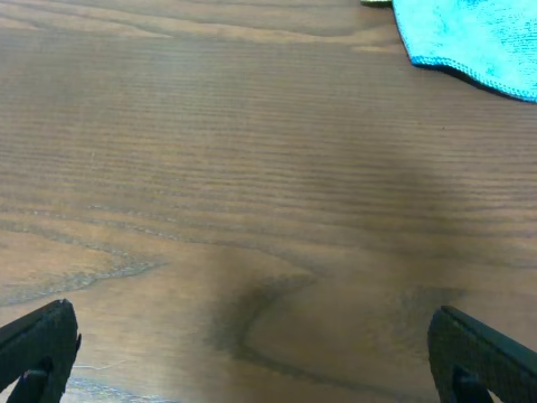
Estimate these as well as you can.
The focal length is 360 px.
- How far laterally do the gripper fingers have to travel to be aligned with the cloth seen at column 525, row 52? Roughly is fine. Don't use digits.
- Right one hundred ninety-two millimetres.
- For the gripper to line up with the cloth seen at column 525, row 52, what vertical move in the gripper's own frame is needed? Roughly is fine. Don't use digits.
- Up sixty-one millimetres.
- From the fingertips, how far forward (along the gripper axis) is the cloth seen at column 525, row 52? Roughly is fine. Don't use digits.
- Two hundred two millimetres.
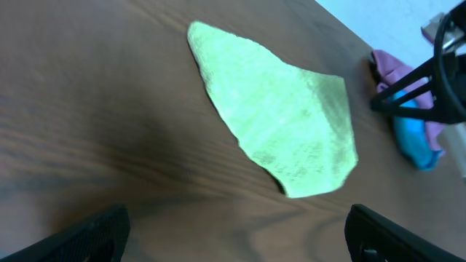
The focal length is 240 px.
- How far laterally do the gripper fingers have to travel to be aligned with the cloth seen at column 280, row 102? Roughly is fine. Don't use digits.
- Right sixty millimetres.
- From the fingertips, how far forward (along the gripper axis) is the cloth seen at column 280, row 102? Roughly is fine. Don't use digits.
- Two hundred twenty-three millimetres.
